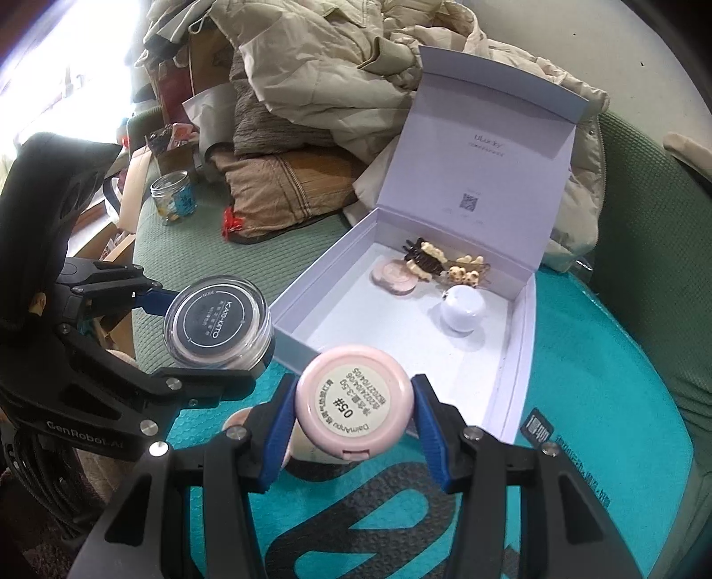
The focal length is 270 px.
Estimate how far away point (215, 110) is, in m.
0.37
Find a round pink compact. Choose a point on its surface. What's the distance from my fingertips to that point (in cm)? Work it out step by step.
Where the fingertips would meet: pixel (355, 383), depth ≈ 12.9 cm
Round pink compact: pixel (354, 394), depth ≈ 9.8 cm
Forward = object depth - fingertip depth = 9.8 - 12.9 = -3.1 cm
Right of the fingertips ≈ 0.0 cm
Down from the fingertips ≈ -0.4 cm
Total distance = sqrt(forward^2 + right^2 + down^2) = sqrt((-3.1)^2 + 0.0^2 + (-0.4)^2) = 3.1 cm
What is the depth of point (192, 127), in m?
0.42
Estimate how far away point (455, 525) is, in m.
0.16
